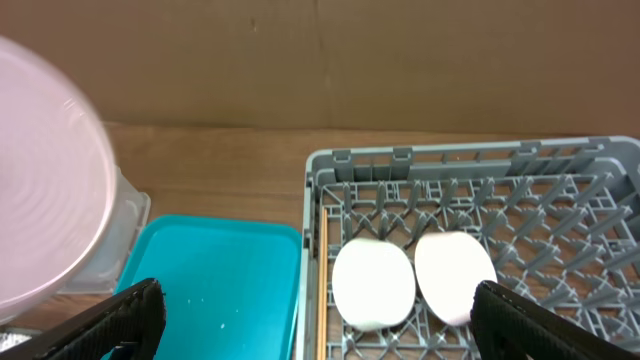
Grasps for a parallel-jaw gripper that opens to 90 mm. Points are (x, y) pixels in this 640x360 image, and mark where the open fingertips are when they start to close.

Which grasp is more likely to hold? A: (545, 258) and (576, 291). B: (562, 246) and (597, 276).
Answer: B

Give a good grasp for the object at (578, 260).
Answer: [[567, 249], [593, 271]]

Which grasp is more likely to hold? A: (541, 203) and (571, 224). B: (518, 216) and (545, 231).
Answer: B

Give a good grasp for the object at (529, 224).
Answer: [[522, 213], [540, 231]]

